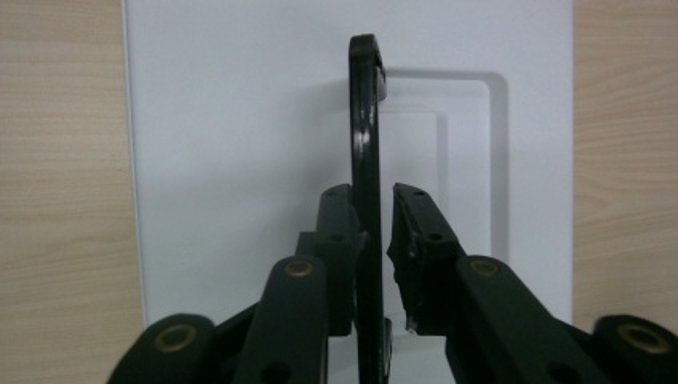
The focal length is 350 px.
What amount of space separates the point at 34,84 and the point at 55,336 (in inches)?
6.90

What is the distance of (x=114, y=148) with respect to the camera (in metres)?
0.244

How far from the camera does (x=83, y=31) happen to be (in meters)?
0.236

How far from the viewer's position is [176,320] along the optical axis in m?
0.060

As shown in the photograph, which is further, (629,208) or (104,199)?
(629,208)

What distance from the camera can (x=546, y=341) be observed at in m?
0.053

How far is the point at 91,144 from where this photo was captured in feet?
0.790

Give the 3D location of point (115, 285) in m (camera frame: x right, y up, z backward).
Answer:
(-0.161, -0.067, -0.249)

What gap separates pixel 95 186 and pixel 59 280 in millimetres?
71

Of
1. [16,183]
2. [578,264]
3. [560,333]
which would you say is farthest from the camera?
[578,264]

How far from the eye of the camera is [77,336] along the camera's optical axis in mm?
246

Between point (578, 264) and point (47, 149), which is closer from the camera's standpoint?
point (47, 149)

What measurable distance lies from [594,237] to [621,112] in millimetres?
120

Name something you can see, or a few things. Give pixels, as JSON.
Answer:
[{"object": "thin black handle", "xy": [365, 104]}]

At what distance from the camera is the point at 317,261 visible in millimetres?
75

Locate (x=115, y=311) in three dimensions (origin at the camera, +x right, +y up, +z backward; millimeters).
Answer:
(-162, -86, -250)

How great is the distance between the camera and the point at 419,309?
3.16 inches

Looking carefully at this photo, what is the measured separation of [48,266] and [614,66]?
0.493 metres
